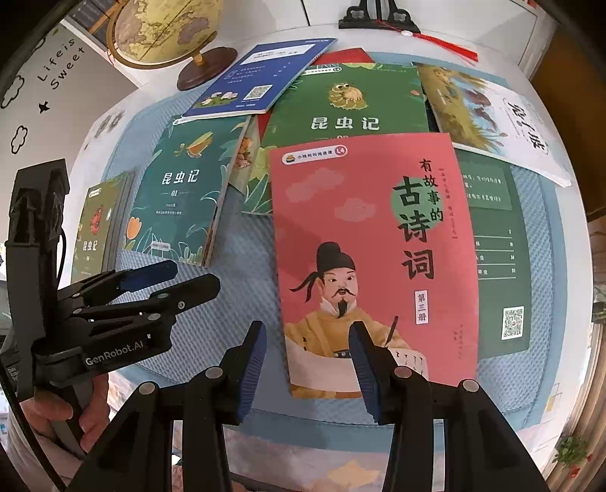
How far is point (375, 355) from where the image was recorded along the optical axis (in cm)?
9.1

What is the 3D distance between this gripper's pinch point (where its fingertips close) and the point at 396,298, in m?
0.08

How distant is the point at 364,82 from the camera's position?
20.9cm

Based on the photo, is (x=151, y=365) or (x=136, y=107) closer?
(x=151, y=365)

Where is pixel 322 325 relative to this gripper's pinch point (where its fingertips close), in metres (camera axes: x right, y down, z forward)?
(0.013, 0.010, 0.054)

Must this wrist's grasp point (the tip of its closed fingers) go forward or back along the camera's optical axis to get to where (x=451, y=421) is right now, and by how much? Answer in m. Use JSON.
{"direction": "back", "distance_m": 0.072}

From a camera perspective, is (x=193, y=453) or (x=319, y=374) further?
(x=319, y=374)

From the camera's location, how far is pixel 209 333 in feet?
0.68

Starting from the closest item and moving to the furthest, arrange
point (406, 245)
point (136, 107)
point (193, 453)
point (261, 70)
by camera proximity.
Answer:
point (193, 453), point (406, 245), point (261, 70), point (136, 107)

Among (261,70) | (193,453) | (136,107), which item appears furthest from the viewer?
(136,107)

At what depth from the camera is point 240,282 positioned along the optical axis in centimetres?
20.9

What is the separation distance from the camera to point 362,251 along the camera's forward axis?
0.589 feet

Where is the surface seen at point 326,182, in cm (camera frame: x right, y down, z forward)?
(1.8, -7.2, 18.9)

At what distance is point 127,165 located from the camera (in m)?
0.30

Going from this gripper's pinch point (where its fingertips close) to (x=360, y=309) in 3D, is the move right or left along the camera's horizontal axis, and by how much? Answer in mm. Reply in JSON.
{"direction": "right", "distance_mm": 42}

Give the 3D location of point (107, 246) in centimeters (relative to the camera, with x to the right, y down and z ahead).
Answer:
(-30.6, -3.2, 26.8)

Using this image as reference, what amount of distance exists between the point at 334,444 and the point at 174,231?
0.919 ft

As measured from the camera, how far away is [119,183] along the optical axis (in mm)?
288

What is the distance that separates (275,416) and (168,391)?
155mm

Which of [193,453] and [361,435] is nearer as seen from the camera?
[193,453]

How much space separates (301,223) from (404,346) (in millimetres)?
130

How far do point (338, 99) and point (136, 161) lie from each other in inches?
13.02

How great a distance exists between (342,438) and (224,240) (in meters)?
0.22

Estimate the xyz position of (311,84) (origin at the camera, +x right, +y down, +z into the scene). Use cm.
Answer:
(0.8, -22.5, 22.3)

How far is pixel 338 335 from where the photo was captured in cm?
18.0

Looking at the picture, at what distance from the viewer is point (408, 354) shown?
163 mm

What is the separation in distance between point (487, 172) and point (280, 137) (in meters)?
0.23
